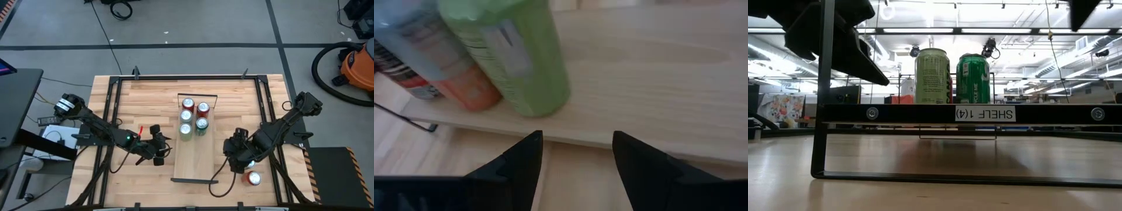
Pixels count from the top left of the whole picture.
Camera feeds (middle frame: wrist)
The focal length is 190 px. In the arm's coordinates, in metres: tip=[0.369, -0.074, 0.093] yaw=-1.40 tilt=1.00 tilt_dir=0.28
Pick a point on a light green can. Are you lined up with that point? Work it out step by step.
Light green can: pixel (520, 58)
Spot straight below the gripper: (589, 182)
Error right in the picture: about -0.034 m
Error up in the picture: about 0.050 m
Picture right, in the arm's axes = (cos(yaw), sin(yaw)) = (cos(-1.40), sin(-1.40)) = (0.170, -0.985)
Picture up, in the arm's axes = (-sin(yaw), cos(yaw)) = (0.985, 0.170)
Move = error right * picture right + error up * picture up = -0.034 * (0.170, -0.985) + 0.050 * (0.985, 0.170) = (0.043, 0.042) m
Goal = tip + move = (0.369, -0.074) + (0.043, 0.042) = (0.412, -0.032) m
Length of the move = sqrt(0.043^2 + 0.042^2) = 0.060 m
Lined up (within 0.02 m)? 0.060 >= 0.02, so no
